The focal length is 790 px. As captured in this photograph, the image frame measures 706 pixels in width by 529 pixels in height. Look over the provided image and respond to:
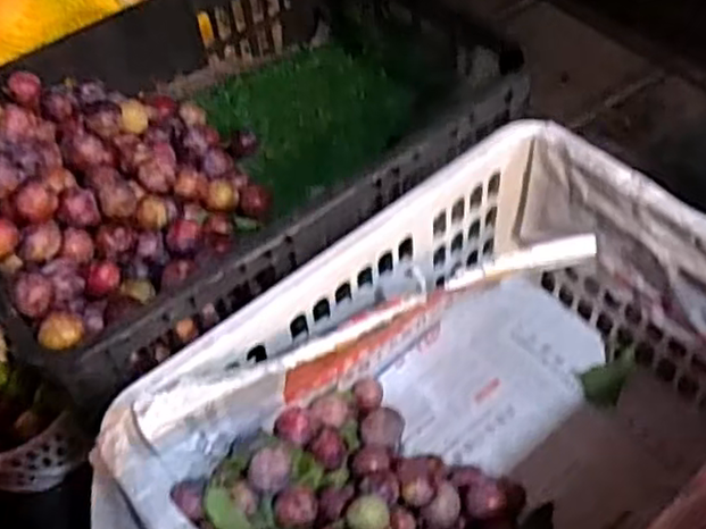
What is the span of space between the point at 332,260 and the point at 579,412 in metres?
0.30

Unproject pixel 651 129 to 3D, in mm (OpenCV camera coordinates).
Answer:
(500, -225, 1294)

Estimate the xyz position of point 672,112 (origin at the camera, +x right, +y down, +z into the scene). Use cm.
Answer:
(54.7, -25.9, 132.2)

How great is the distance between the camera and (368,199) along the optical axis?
2.157 feet

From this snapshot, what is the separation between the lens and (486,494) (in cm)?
65.6

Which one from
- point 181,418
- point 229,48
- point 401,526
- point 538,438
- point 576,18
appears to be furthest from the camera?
point 576,18

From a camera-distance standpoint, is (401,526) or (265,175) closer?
(401,526)

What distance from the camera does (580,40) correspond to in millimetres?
1450

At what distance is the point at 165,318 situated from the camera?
1.857 ft

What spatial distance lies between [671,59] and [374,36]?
0.74 m

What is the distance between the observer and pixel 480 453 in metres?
0.74

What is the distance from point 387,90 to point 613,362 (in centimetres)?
38.5

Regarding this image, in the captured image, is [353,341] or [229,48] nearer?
[353,341]

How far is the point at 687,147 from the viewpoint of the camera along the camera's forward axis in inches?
50.14

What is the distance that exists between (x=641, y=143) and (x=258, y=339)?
89.2 centimetres

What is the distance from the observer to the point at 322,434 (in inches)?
27.51

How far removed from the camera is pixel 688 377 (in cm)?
74.8

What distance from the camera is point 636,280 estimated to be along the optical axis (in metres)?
0.70

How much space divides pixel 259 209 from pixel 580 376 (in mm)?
354

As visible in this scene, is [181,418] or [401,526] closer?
[181,418]

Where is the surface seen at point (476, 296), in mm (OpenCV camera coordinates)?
(133, 35, 844)

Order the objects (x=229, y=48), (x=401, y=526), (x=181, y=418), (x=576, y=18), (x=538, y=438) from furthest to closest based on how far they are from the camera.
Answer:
1. (x=576, y=18)
2. (x=229, y=48)
3. (x=538, y=438)
4. (x=401, y=526)
5. (x=181, y=418)

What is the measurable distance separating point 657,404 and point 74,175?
1.921 ft
